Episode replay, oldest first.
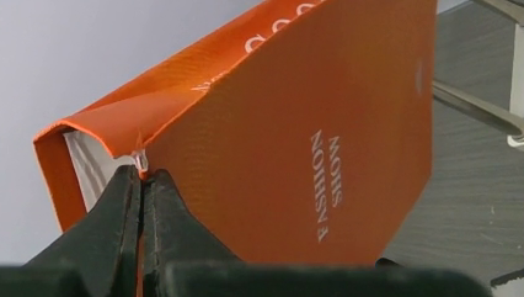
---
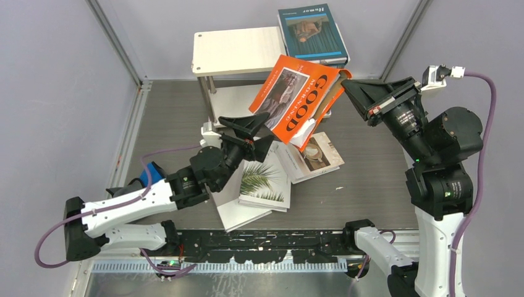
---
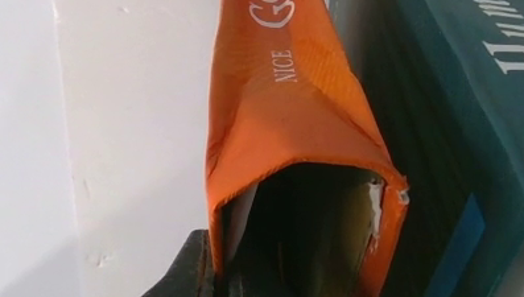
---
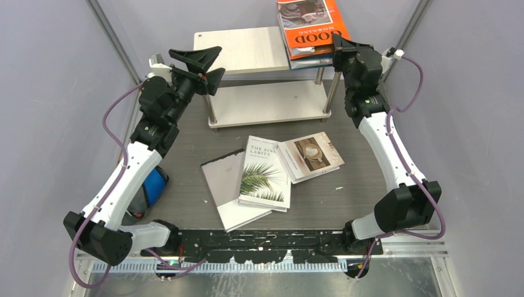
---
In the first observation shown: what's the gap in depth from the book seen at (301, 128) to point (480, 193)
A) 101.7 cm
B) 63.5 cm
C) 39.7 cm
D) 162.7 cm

B

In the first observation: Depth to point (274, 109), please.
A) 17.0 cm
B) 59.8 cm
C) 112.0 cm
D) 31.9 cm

A

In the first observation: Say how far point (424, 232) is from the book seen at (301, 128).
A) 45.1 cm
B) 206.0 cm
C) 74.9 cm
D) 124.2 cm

C

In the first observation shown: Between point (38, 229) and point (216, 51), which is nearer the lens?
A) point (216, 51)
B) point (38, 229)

A

